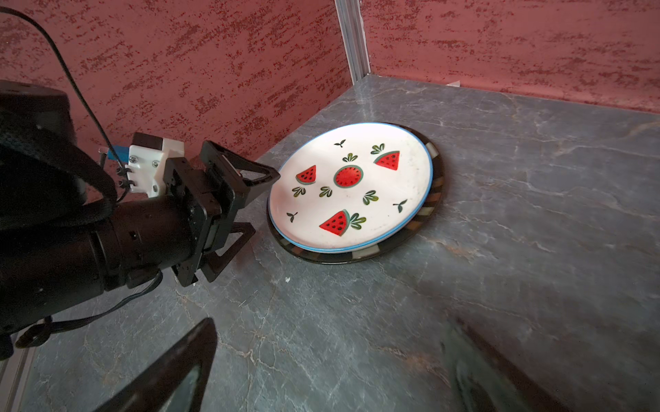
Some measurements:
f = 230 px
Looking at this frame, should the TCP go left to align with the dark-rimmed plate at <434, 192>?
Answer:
nope
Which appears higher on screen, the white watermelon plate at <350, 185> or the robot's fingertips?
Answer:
the white watermelon plate at <350, 185>
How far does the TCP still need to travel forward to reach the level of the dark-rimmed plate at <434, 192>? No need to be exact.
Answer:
about 16 centimetres
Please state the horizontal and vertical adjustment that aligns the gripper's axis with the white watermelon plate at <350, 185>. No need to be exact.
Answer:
right by 3 centimetres, then down by 3 centimetres
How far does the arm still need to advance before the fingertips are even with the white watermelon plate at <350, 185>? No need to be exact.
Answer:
about 20 centimetres
